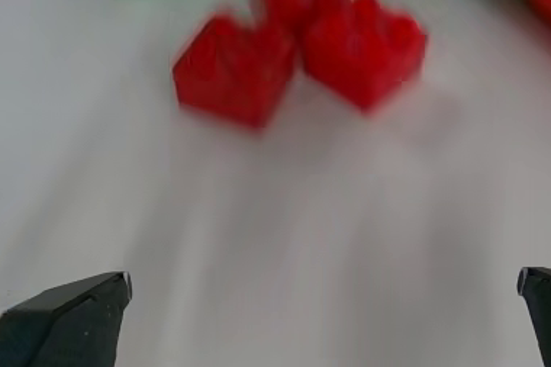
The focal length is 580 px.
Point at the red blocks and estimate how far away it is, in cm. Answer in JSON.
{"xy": [235, 68], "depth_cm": 18.3}
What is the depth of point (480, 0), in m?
0.229
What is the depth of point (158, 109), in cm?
19.5
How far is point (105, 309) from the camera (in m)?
0.091
